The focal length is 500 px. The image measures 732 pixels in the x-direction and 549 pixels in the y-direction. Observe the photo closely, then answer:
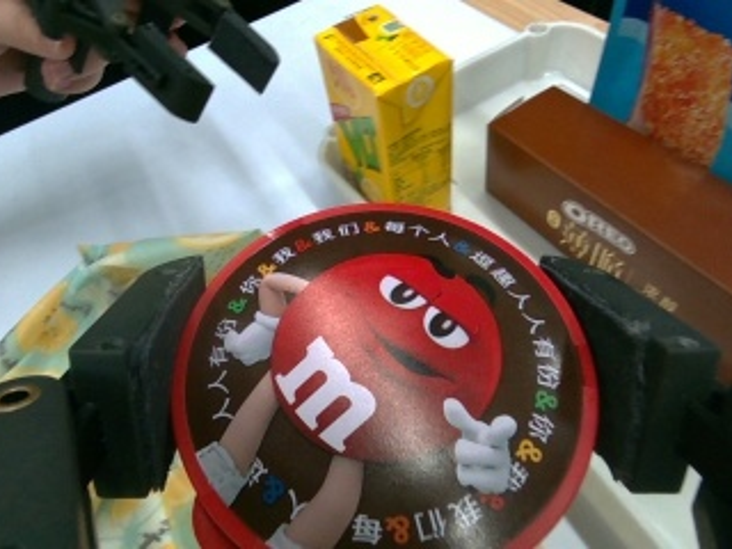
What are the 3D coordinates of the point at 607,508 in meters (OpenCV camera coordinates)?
(0.094, 0.092, 0.198)

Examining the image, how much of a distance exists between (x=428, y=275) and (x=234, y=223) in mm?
265

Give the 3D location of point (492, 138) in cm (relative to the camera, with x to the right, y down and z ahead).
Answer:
(6.9, -7.4, 27.4)

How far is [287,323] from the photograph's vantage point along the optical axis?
8.4 centimetres

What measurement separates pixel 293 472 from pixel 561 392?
0.043 meters

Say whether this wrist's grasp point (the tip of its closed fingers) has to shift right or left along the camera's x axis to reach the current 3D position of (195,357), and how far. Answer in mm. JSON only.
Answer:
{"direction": "left", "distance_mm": 32}

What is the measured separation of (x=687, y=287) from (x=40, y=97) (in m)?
0.332

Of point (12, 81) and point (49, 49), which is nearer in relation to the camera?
point (49, 49)

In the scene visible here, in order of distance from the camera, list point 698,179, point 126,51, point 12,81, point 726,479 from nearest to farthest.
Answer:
point 726,479
point 126,51
point 698,179
point 12,81

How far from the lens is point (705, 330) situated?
0.217m

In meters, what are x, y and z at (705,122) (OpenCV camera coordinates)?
(0.148, -0.067, 0.224)

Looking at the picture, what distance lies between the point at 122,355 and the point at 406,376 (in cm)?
4.2

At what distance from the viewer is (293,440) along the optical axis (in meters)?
0.074

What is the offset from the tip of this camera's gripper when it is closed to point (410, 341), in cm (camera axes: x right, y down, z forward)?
(0.4, 0.3, -3.0)

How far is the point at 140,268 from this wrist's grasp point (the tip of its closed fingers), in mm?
143

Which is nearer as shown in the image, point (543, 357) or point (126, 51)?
point (543, 357)

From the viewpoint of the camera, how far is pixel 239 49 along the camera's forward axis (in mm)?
263

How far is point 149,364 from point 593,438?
6.6cm

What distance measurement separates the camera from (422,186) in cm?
26.8

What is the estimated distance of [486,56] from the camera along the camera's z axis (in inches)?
13.30

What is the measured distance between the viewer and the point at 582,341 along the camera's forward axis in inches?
3.27

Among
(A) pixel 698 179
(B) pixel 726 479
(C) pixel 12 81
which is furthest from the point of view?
(C) pixel 12 81

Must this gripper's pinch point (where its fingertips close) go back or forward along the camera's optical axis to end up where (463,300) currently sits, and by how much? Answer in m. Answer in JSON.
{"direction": "back", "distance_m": 0.025}

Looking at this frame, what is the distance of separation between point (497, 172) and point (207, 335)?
238 mm

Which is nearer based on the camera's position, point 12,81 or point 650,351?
point 650,351

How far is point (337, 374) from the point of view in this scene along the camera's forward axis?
0.079 m

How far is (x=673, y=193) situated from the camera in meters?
0.227
